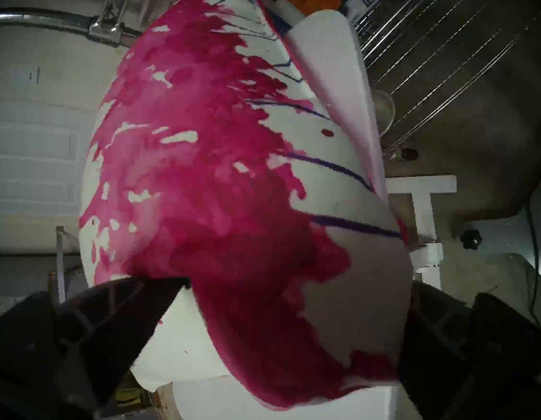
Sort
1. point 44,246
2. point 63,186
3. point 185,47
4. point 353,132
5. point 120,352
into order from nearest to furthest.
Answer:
point 120,352, point 185,47, point 353,132, point 63,186, point 44,246

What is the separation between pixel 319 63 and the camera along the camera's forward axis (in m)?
0.225

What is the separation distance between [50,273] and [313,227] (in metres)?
1.817

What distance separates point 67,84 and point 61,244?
107.8 cm

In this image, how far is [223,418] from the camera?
31.5 centimetres

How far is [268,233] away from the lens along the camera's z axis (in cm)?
7.7

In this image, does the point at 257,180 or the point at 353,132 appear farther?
the point at 353,132

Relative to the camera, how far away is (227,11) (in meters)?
0.146

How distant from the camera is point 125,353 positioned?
67 millimetres

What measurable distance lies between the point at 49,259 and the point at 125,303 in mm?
1924

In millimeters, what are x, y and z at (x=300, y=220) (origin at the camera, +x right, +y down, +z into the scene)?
(10, 3, 76)

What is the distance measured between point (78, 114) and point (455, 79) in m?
1.360

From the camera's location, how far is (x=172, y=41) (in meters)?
0.129

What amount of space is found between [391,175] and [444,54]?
0.465 meters

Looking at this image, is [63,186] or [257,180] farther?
[63,186]

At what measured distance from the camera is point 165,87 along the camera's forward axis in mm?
109

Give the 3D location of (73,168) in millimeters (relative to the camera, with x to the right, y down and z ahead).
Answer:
(-949, -196, 984)

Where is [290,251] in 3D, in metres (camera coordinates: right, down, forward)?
(0.007, 0.013, 0.076)

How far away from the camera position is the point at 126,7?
0.708 feet

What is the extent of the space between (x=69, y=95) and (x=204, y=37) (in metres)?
0.922

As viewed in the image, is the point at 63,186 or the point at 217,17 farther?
the point at 63,186

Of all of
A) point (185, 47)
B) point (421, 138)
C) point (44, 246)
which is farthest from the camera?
point (44, 246)

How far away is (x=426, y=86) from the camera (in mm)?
721
